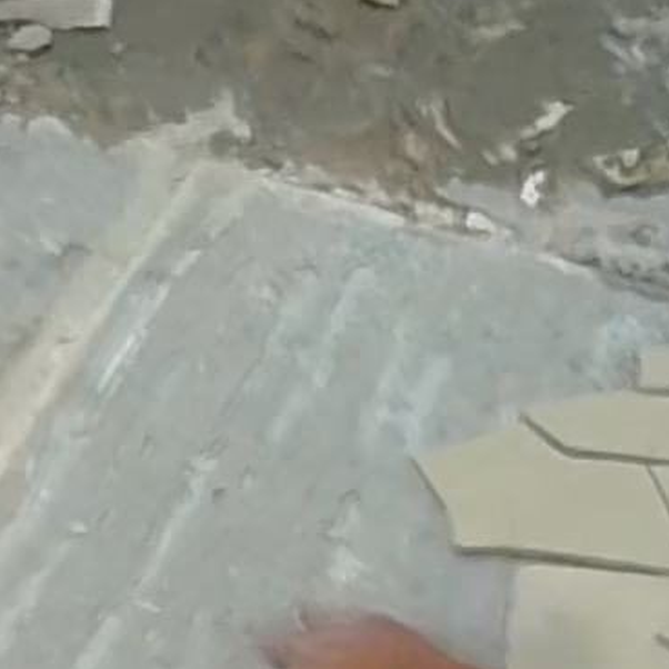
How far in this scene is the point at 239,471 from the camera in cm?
79.2

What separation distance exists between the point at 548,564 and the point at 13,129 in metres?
0.612

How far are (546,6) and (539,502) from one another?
52.1 centimetres

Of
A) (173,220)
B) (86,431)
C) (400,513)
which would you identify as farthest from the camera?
(173,220)

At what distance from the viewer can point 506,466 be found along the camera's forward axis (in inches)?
30.32

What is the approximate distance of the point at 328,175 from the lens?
3.116 ft

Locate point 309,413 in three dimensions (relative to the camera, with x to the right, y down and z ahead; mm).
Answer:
(-17, 56, 811)

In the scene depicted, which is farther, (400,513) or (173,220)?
(173,220)

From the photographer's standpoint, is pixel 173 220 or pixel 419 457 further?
pixel 173 220

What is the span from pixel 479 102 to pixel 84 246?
361 mm

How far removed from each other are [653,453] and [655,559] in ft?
0.250

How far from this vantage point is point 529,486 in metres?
0.759

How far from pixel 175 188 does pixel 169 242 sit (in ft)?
0.192

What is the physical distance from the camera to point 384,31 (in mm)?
1040

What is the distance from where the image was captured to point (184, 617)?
741mm

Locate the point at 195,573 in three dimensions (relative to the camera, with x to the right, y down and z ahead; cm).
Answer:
(-9.1, 15.8, 75.6)

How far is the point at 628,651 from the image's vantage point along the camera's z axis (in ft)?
2.252

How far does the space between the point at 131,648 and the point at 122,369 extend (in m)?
0.218

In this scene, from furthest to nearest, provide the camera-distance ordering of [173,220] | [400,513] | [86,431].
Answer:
[173,220] → [86,431] → [400,513]

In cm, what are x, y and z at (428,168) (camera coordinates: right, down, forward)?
(7.9, -14.1, 94.3)

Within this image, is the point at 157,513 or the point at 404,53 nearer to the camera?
the point at 157,513

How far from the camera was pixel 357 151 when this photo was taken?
0.962 m

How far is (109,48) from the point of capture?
1.063 metres
